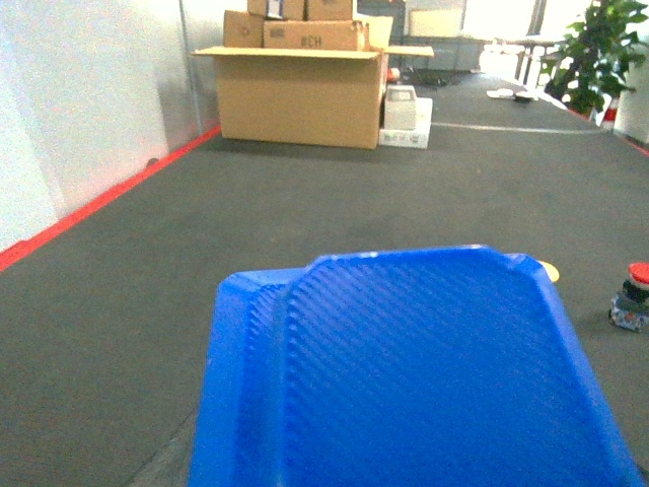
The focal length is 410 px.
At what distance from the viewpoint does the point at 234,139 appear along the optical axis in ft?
4.036

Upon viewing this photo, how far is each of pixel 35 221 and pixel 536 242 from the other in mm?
873

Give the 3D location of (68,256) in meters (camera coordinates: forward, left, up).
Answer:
(0.646, 0.419, -0.005)

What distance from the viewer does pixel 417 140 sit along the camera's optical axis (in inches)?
45.96

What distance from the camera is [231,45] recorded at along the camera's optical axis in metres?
1.136

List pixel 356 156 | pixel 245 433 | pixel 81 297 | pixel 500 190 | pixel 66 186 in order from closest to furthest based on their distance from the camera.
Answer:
pixel 245 433 → pixel 81 297 → pixel 66 186 → pixel 500 190 → pixel 356 156

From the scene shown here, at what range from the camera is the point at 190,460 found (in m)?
0.079

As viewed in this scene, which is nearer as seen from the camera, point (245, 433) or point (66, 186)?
point (245, 433)

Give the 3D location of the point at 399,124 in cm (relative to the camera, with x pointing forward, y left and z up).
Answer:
(116.1, -18.5, 36.6)

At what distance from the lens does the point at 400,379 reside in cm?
7.5

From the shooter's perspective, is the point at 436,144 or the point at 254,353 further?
the point at 436,144

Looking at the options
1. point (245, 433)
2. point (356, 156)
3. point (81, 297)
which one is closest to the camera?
point (245, 433)

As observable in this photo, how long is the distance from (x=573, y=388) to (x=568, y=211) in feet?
2.866

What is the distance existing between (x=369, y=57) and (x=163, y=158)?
23.08 inches

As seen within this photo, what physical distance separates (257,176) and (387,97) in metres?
0.489

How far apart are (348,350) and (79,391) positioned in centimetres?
44.6

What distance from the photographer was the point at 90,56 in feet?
2.645

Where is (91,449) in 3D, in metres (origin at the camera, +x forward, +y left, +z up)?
(0.361, 0.214, -0.174)

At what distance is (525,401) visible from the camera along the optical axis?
7.1 centimetres

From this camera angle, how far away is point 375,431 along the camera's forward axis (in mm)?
70

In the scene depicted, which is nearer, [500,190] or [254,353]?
[254,353]

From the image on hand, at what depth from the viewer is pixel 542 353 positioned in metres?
0.075

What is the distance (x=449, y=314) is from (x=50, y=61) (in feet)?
2.915
